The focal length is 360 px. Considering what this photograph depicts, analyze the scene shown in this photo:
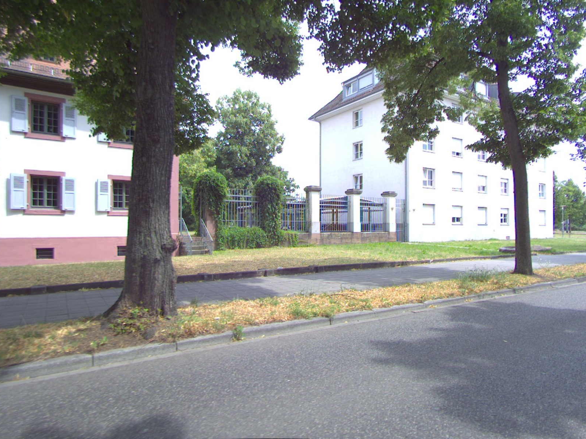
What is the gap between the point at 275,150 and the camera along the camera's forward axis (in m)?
41.9

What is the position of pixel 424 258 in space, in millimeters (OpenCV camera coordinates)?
(4939, 1398, 13901)

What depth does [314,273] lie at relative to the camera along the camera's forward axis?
9.90 meters

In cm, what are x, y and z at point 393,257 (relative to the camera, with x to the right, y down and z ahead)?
(392, 143, 1443)

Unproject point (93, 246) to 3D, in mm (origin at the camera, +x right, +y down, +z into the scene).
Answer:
(-8705, 1145, 15321)

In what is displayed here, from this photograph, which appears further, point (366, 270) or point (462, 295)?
point (366, 270)

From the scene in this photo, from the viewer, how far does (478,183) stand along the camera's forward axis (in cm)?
3310

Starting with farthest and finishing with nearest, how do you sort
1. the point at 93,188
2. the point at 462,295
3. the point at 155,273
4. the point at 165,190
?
1. the point at 93,188
2. the point at 462,295
3. the point at 165,190
4. the point at 155,273

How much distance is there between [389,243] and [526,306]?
15.5 metres

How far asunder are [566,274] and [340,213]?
74.4 ft

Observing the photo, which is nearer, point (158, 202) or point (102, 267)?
point (158, 202)

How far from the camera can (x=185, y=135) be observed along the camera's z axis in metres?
10.6

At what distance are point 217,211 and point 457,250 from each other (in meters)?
12.2

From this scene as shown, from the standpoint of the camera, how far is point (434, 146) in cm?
2924

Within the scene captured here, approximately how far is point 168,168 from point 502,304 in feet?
20.7

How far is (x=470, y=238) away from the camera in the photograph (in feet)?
94.7

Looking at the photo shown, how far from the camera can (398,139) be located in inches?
488

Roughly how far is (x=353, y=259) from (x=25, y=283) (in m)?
9.74

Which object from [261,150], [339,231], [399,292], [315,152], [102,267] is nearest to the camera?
[399,292]

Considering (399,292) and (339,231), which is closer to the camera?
(399,292)

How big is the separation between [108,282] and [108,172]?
9673 mm

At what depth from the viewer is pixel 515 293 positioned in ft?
27.0

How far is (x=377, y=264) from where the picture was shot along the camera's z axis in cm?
1215
